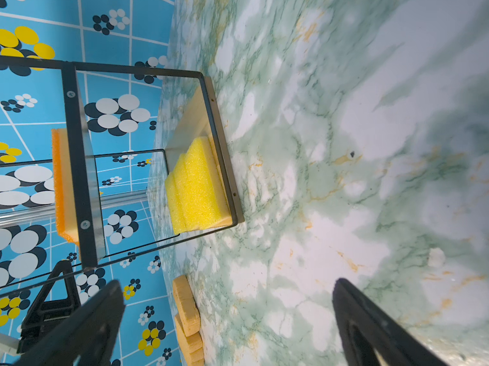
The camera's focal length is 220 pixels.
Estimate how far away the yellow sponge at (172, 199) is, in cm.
43.2
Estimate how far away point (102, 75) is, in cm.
52.2
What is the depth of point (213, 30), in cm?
28.9
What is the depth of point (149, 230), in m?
0.966
